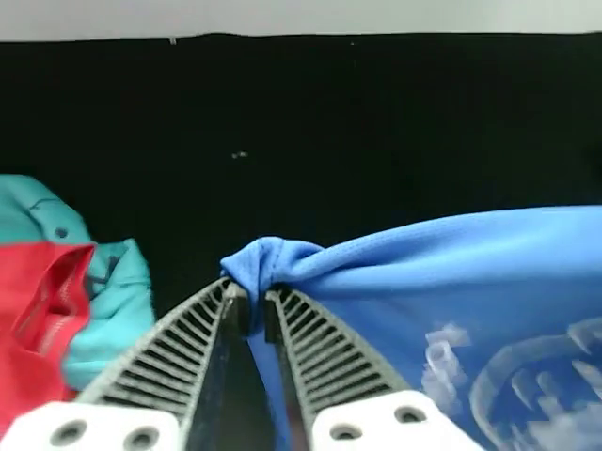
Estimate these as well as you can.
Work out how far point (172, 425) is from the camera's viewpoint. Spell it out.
seventy-two millimetres
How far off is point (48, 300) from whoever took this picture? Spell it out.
two hundred ninety-one millimetres
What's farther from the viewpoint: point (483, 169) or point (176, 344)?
point (483, 169)
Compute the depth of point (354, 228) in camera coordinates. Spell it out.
four hundred one millimetres
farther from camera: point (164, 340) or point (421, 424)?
point (164, 340)
